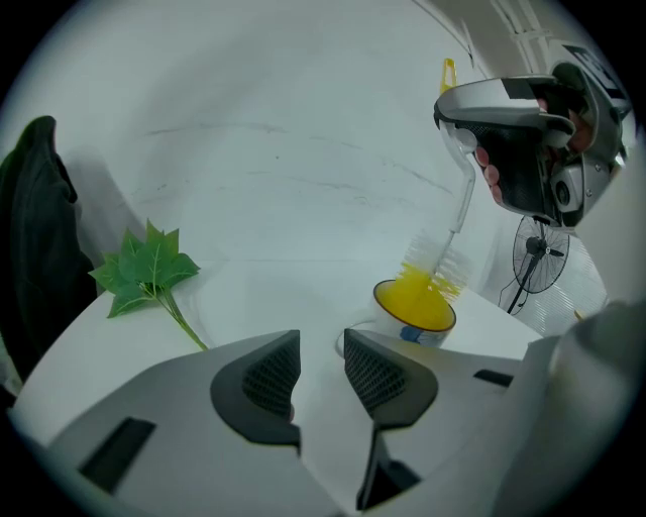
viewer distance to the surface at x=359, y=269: 46.3 cm.
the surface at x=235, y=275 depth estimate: 34.2 cm.
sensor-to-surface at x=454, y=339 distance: 26.8 cm.
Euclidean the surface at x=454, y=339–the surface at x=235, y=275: 55.1 cm.
